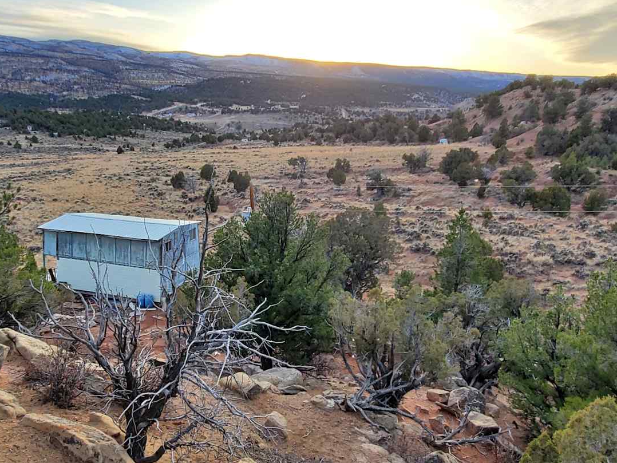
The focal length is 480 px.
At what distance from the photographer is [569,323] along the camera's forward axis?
10398mm

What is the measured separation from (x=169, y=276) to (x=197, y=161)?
144ft

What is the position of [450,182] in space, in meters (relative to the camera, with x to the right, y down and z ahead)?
(10.81, -3.75, 36.98)

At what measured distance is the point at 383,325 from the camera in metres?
8.56

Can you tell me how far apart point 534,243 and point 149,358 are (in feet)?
76.6

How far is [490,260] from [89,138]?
59812 millimetres

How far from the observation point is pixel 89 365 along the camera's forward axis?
741cm

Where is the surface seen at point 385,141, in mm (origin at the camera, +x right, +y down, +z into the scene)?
(9333, -10949, 58758)

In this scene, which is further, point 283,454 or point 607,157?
point 607,157

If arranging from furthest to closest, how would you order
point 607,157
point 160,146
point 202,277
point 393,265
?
point 160,146 → point 607,157 → point 393,265 → point 202,277

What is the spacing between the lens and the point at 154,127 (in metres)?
75.0

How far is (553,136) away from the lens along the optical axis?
1729 inches

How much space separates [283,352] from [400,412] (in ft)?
13.3

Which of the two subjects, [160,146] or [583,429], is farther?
[160,146]

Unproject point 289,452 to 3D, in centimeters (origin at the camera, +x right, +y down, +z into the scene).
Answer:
(-26, 301, 648)

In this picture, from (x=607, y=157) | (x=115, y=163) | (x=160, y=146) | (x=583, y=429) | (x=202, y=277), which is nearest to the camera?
(x=202, y=277)

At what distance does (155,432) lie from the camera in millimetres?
6279

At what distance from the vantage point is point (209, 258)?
1299cm

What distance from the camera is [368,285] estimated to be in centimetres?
1981

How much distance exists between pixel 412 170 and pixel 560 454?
118 feet

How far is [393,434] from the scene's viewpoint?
7.68 metres

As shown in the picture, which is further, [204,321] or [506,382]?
[506,382]

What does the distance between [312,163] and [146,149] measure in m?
25.0
